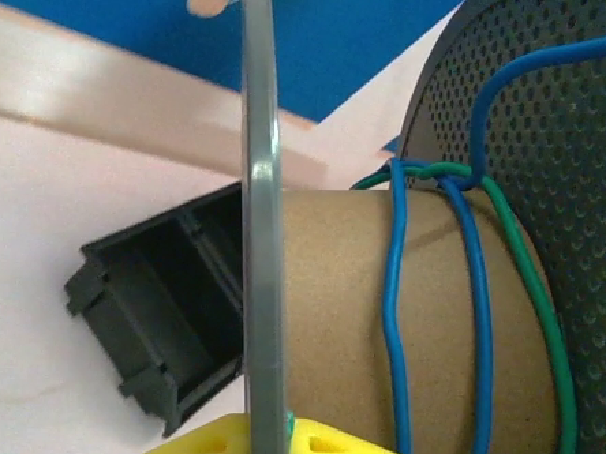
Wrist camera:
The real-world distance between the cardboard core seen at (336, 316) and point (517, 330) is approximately 4cm.
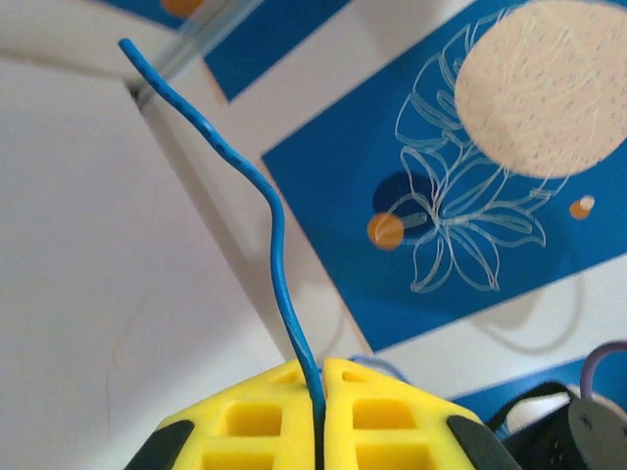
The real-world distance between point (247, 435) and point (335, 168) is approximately 61cm.
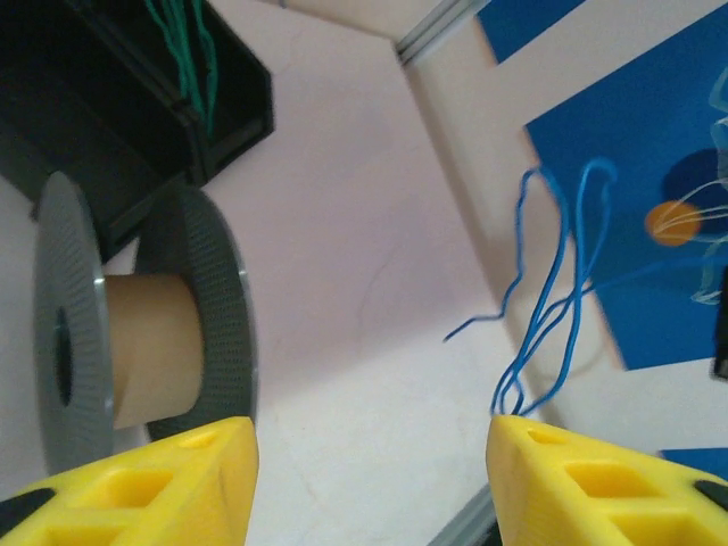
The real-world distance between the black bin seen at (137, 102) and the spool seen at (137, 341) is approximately 24cm.
